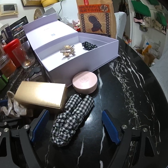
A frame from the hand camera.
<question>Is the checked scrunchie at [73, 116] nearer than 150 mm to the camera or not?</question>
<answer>Yes.</answer>
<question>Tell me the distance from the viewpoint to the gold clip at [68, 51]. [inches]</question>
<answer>About 10.2 in.</answer>
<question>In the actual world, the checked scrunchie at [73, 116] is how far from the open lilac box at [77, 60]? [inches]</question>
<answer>About 4.1 in.</answer>
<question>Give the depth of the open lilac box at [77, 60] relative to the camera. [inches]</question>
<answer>About 6.1 in.</answer>
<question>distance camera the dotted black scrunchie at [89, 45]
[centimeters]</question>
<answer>About 26.4 cm.</answer>
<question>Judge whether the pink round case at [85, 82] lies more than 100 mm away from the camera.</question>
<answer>Yes.</answer>
